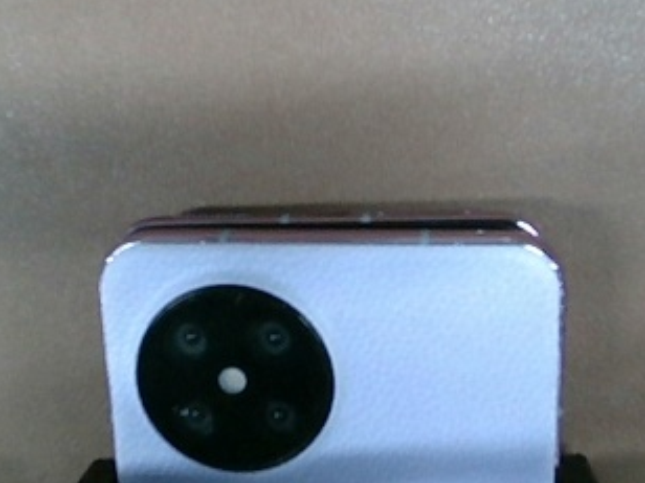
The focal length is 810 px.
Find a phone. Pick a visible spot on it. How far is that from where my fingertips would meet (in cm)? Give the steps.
Where the fingertips would meet: pixel (341, 481), depth ~ 16.4 cm
Phone: pixel (336, 377), depth ~ 12.5 cm
Ahead = object depth - fingertip depth = 12.5 - 16.4 = -3.9 cm
Right of the fingertips ~ 0.2 cm
Down from the fingertips ~ -3.0 cm
Total distance = sqrt(ahead**2 + right**2 + down**2) = sqrt((-3.9)**2 + 0.2**2 + (-3.0)**2) = 4.9 cm
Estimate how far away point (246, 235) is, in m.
0.123
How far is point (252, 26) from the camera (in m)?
0.142
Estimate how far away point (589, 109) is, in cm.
14.3
